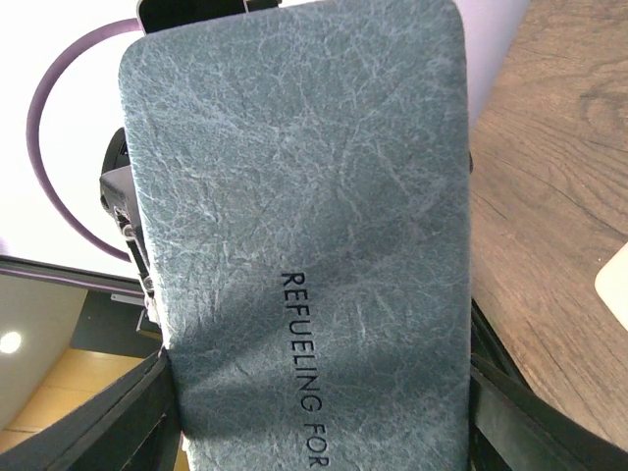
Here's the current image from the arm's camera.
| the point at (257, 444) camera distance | 8.4 cm |
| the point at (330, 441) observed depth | 8.1 cm |
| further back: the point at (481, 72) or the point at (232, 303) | The point at (481, 72) |
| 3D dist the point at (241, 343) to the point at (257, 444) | 2.4 cm |
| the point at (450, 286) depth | 7.2 cm |
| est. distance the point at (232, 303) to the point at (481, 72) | 72.3 cm |
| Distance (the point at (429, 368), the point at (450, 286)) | 1.7 cm |
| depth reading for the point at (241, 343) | 7.9 cm |
